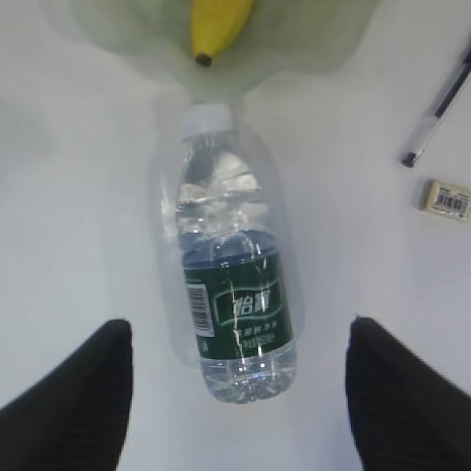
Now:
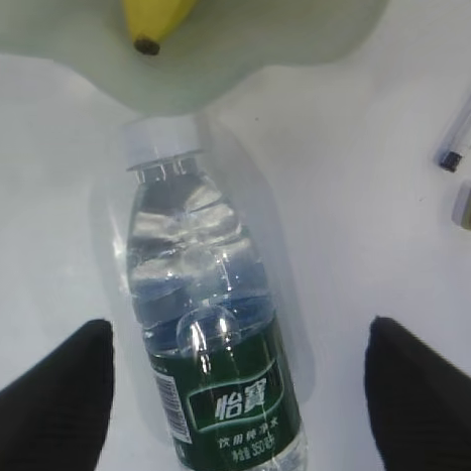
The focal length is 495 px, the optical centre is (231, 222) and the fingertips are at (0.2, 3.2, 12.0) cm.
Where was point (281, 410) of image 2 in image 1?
[280, 318]
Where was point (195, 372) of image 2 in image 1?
[222, 279]
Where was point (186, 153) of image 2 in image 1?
[223, 131]
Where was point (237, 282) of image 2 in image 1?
[253, 223]
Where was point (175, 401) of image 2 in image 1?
[204, 304]
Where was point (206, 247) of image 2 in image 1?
[233, 198]
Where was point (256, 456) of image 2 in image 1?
[260, 346]
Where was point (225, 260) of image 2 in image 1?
[245, 208]
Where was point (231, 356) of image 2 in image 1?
[247, 269]
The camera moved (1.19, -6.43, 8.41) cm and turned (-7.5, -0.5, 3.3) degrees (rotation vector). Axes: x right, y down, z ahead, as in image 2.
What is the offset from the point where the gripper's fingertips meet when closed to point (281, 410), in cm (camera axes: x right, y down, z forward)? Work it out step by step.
Same point in image 1: (280, 318)
Lens distortion: small
With the camera's turn undone = (280, 318) rotated by (7.5, 0.5, -3.3) degrees = (287, 249)
Shift in y = 249 - 410 = -161 px
Pixels from centre = 249 - 222 = 27 px
Depth = (focal length * move down - pixels from centre * move ahead) / shift = (495 * (-6.43) - 27 * 8.41) / (-161) = (-3182.85 - 227.07) / (-161) = -3409.92 / (-161) = 21.2 cm
Right of the camera = (x - centre x) * depth / focal length = (281 - 231) * 21.2 / 495 = 2.1 cm
Down from the camera = (y - centre y) * depth / focal length = (410 - 222) * 21.2 / 495 = 8.1 cm
Offset = (right, down, depth) - fingertips = (2.1, 8.1, 21.2) - (0.2, 3.2, 12.0) = (1.9, 4.9, 9.2) cm
Between the fingers? no
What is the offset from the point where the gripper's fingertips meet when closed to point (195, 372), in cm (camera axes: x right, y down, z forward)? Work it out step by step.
Same point in image 1: (222, 279)
Lens distortion: small
With the camera's turn undone = (222, 279) rotated by (7.5, 0.5, -3.3) degrees = (228, 214)
Shift in y = 214 - 372 = -158 px
Pixels from centre = 214 - 222 = -8 px
Depth = (focal length * move down - pixels from centre * move ahead) / shift = (495 * (-6.43) - (-8) * 8.41) / (-158) = (-3182.85 - (-67.28)) / (-158) = -3115.57 / (-158) = 19.7 cm
Right of the camera = (x - centre x) * depth / focal length = (195 - 231) * 19.7 / 495 = -1.4 cm
Down from the camera = (y - centre y) * depth / focal length = (372 - 222) * 19.7 / 495 = 6.0 cm
Offset = (right, down, depth) - fingertips = (-1.4, 6.0, 19.7) - (0.2, 3.2, 12.0) = (-1.6, 2.8, 7.7) cm
Between the fingers? no
